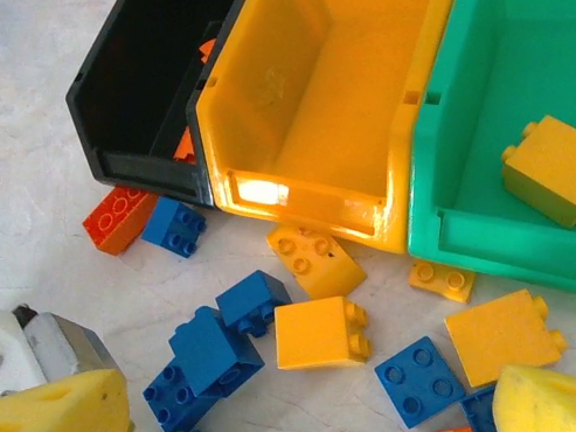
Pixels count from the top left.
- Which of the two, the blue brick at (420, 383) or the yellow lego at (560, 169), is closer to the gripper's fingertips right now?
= blue brick
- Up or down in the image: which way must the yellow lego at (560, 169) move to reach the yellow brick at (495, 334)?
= down
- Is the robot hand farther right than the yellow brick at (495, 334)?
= nope
